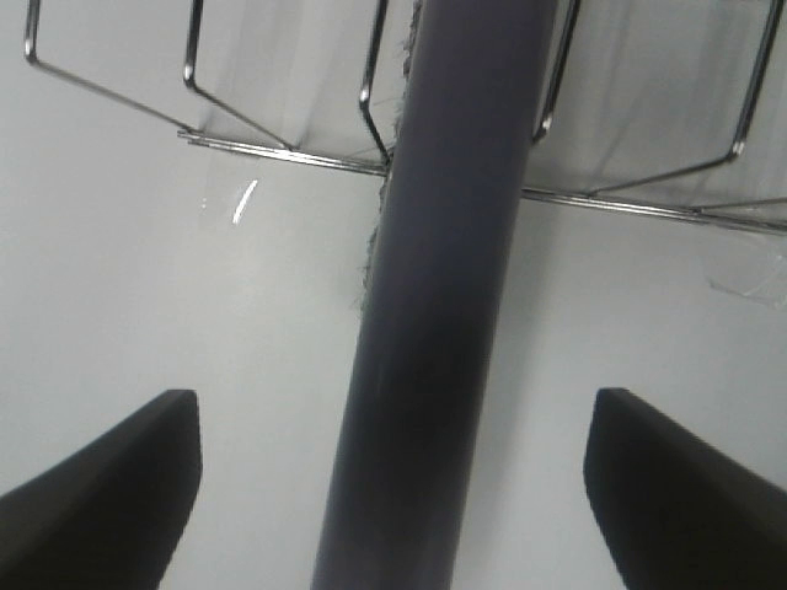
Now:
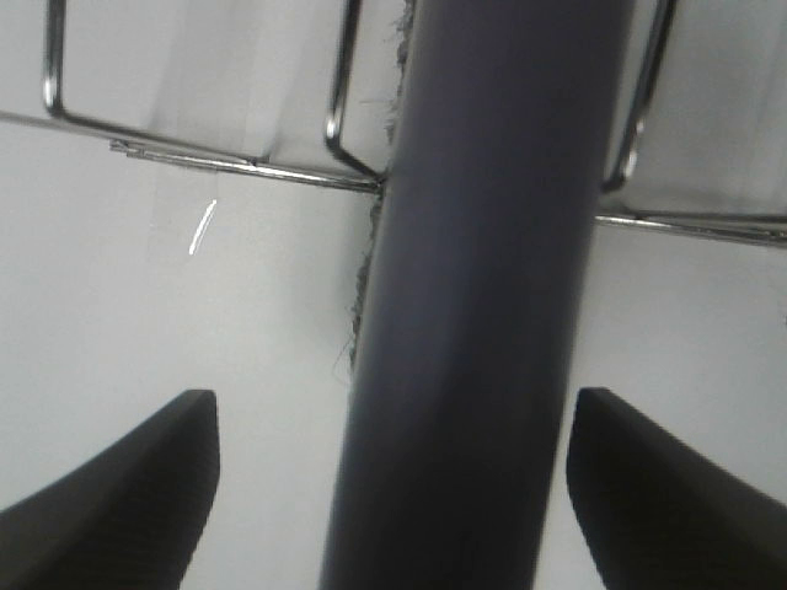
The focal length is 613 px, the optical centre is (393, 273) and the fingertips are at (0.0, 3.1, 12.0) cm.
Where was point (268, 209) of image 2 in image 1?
[298, 189]
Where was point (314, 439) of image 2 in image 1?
[329, 378]
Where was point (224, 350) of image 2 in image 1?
[258, 305]
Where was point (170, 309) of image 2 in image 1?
[215, 269]
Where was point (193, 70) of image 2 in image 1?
[245, 73]
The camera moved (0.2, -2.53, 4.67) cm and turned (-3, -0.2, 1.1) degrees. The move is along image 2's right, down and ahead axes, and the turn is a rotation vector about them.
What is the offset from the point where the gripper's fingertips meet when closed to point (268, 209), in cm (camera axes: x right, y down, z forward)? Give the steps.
Match in image 1: (298, 189)
Lens distortion: small
Corrected for the turn = (298, 189) rotated by (3, 0.2, -1.1) degrees = (297, 158)
Disparity in y = 158 - 209 = -51 px
Pixels from centre = 158 - 273 = -115 px
Depth = (focal length · move down - pixels from centre · move ahead) / disparity = (613 · (-2.53) - (-115) · 4.67) / (-51) = (-1550.89 - (-537.05)) / (-51) = -1013.84 / (-51) = 19.9 cm
Right of the camera = (x - centre x) · depth / focal length = (268 - 393) · 19.9 / 613 = -4.1 cm
Down from the camera = (y - centre y) · depth / focal length = (209 - 273) · 19.9 / 613 = -2.1 cm
From the fingertips = (right, down, depth) - fingertips = (-4.1, -2.1, 19.9) - (0.0, 3.1, 12.0) = (-4.1, -5.2, 7.9) cm
Would closing now pinch that exact spot? no
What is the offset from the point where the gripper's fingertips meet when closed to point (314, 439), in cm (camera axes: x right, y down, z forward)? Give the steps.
Match in image 1: (329, 378)
Lens distortion: small
Corrected for the turn = (329, 378) rotated by (3, 0.2, -1.1) degrees = (333, 346)
Disparity in y = 346 - 439 = -93 px
Pixels from centre = 346 - 273 = 73 px
Depth = (focal length · move down - pixels from centre · move ahead) / disparity = (613 · (-2.53) - 73 · 4.67) / (-93) = (-1550.89 - 340.91) / (-93) = -1891.8 / (-93) = 20.3 cm
Right of the camera = (x - centre x) · depth / focal length = (314 - 393) · 20.3 / 613 = -2.6 cm
Down from the camera = (y - centre y) · depth / focal length = (439 - 273) · 20.3 / 613 = 5.5 cm
From the fingertips = (right, down, depth) - fingertips = (-2.6, 5.5, 20.3) - (0.0, 3.1, 12.0) = (-2.6, 2.4, 8.3) cm
Would closing now pinch that exact spot? no
